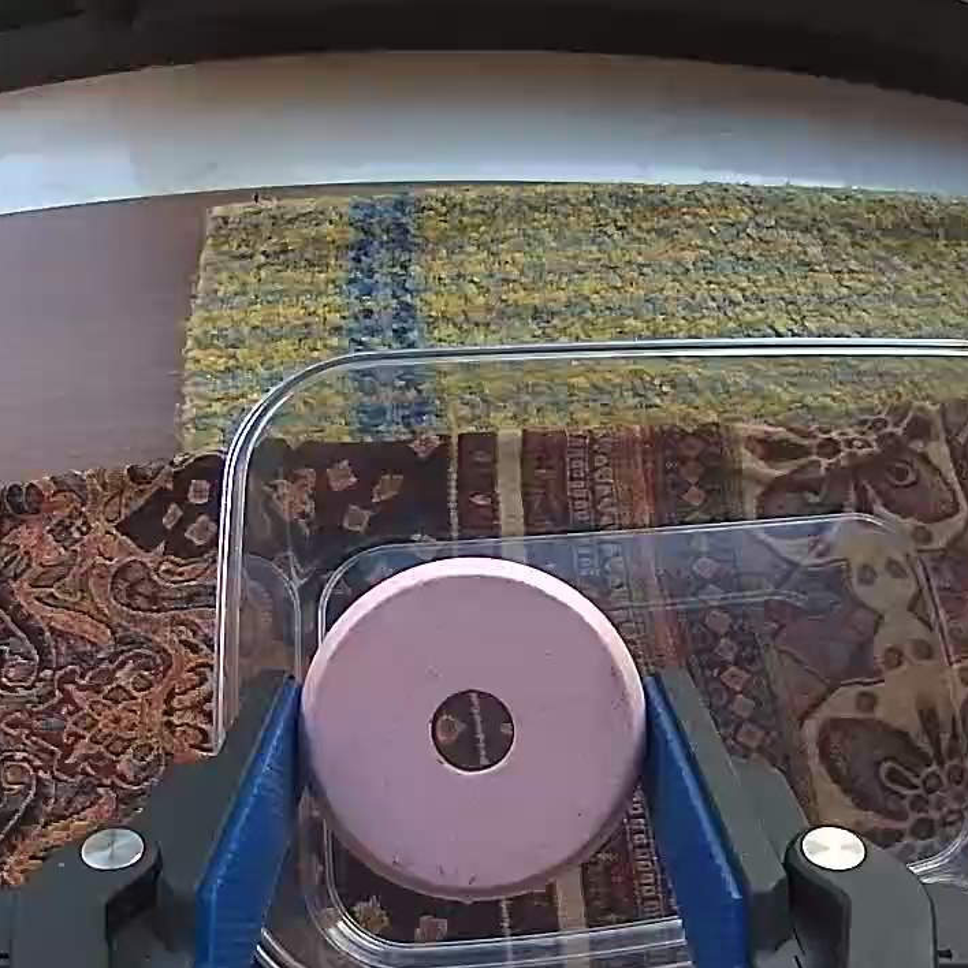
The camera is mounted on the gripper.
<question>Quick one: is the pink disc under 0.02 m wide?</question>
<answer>no</answer>
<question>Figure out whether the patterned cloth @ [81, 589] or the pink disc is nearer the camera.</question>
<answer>the pink disc</answer>
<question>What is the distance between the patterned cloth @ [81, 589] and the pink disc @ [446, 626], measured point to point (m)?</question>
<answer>about 0.210 m</answer>
